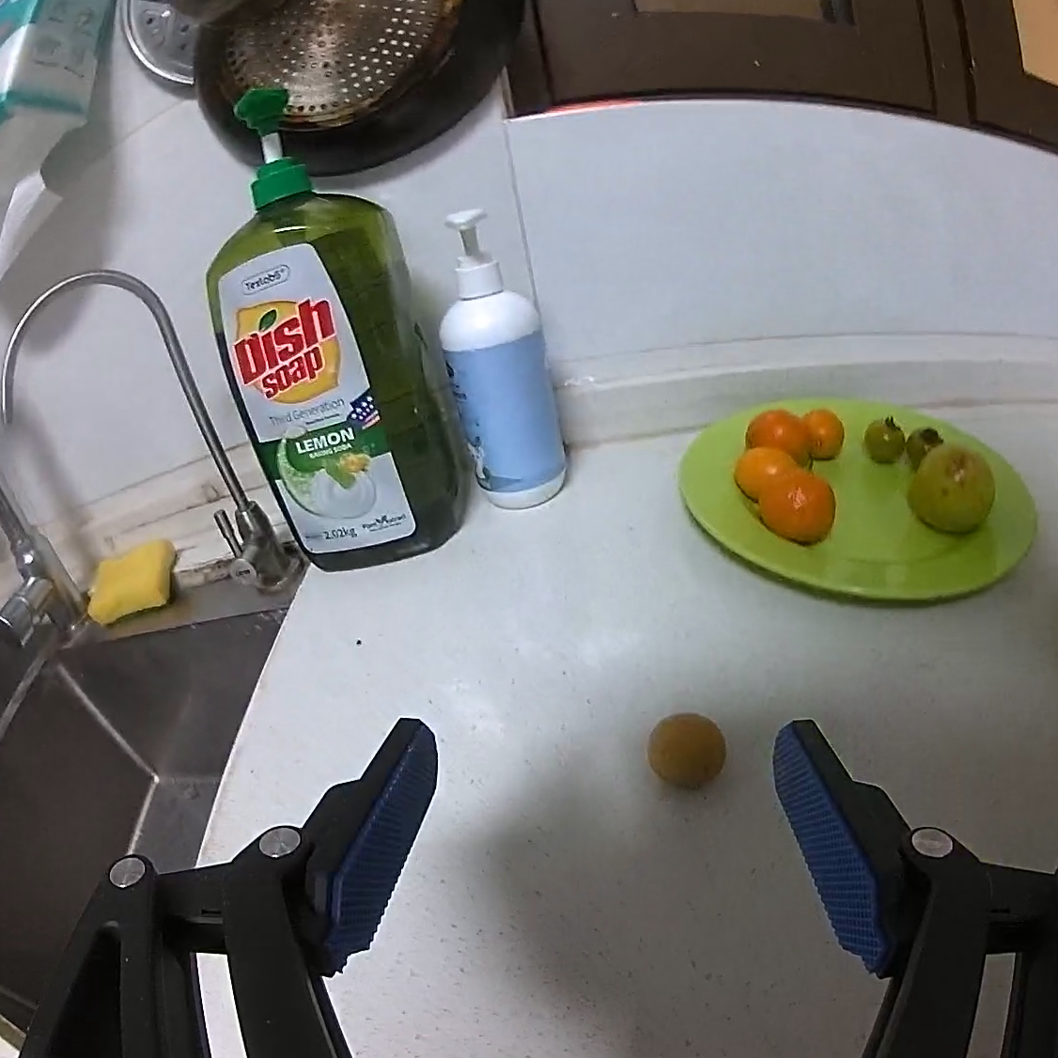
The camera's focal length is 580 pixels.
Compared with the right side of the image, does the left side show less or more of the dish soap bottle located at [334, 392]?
more
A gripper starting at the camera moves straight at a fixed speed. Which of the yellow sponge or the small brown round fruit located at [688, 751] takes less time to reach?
the small brown round fruit
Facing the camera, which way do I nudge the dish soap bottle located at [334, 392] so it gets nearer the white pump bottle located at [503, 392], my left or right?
left
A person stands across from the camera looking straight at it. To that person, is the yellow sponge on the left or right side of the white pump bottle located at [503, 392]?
right
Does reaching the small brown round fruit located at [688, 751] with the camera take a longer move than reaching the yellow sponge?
no
